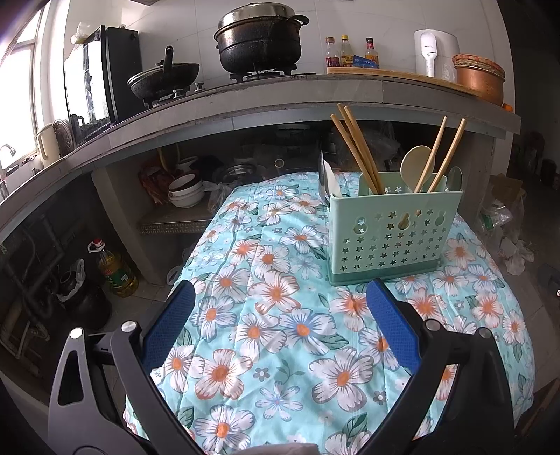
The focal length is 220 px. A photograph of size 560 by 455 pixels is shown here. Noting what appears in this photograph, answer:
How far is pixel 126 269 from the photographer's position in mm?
903

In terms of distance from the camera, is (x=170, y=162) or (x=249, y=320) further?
(x=170, y=162)

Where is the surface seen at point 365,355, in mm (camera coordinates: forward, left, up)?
(194, -94, -149)

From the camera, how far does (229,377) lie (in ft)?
0.620

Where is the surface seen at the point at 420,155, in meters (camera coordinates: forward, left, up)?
(0.227, -0.181, 0.087)

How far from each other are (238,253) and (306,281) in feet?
0.407

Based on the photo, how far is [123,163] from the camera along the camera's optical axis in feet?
2.302

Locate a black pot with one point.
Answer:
(259,36)

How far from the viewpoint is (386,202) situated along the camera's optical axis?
21.9 cm

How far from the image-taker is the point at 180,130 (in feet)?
1.622

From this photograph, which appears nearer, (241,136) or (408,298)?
(408,298)

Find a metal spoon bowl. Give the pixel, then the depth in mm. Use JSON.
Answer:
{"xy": [454, 178], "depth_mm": 211}

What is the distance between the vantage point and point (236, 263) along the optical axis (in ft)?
1.075

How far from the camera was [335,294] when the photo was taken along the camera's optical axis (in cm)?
27.0

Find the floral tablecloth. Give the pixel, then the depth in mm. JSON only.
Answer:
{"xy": [266, 315], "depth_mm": 257}

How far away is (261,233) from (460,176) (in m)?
0.334

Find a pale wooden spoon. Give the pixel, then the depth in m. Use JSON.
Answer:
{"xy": [416, 162], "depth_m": 0.235}

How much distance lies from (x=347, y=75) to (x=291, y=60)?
278mm

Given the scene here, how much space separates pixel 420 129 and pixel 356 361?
1.035 metres

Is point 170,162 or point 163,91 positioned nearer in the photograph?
point 163,91

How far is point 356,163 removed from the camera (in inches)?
28.20
